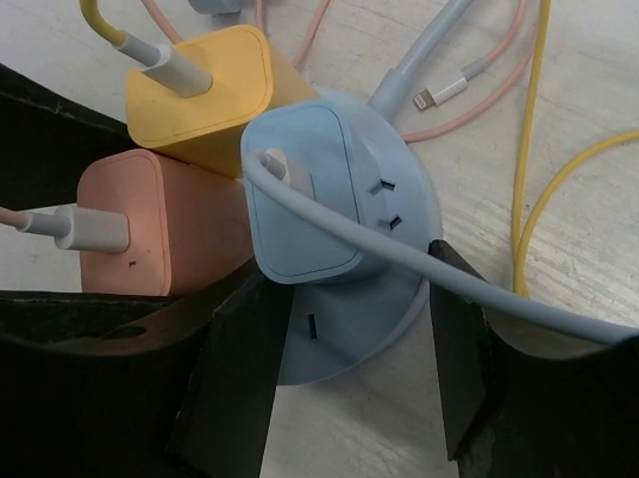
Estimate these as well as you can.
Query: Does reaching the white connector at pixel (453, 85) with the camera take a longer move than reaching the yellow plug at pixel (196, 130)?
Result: Yes.
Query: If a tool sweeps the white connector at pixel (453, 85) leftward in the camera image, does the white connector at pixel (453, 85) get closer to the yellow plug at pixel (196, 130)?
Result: Yes.
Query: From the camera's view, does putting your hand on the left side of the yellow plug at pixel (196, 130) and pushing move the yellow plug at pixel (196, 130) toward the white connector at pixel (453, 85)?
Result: Yes.
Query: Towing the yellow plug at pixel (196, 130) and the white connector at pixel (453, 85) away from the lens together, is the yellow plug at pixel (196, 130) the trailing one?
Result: Yes.
